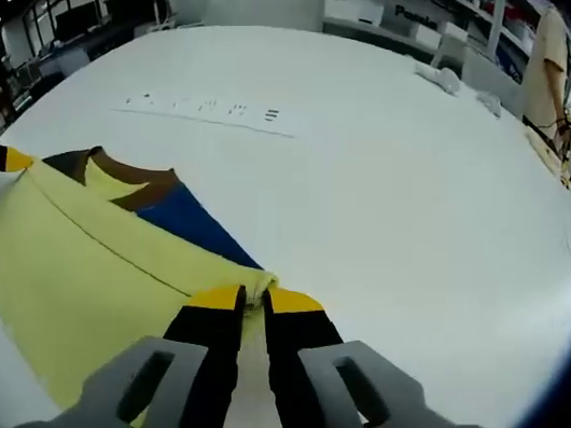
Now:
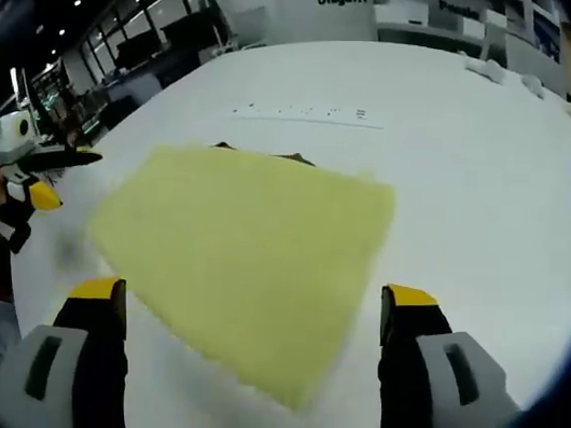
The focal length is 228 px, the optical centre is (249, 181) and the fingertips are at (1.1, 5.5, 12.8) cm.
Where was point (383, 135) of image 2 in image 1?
[294, 141]
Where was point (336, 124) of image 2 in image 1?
[236, 126]
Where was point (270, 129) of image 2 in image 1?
[154, 130]
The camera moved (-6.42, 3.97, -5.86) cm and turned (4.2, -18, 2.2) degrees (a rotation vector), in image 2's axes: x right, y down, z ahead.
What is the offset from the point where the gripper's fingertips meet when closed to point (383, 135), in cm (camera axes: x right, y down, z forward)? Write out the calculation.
Same point in image 1: (294, 141)
Lens distortion: too large to triangulate
Depth by eye ≈ 26.1 cm
Right of the camera ≈ 17.7 cm
Down from the camera ≈ -6.2 cm
From the fingertips = (right, down, depth) - fingertips = (17.7, -6.2, 26.1) - (1.1, 5.5, 12.8) = (16.6, -11.7, 13.3) cm
Would the fingertips close on that exact spot? no
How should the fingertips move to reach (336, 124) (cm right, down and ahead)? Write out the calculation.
Same point in image 1: (236, 126)
Lens distortion: too large to triangulate
Depth by eye ≈ 30.5 cm
Right of the camera ≈ 12.6 cm
Down from the camera ≈ -8.2 cm
From the fingertips = (right, down, depth) - fingertips = (12.6, -8.2, 30.5) - (1.1, 5.5, 12.8) = (11.5, -13.7, 17.7) cm
Would the fingertips close on that exact spot? no
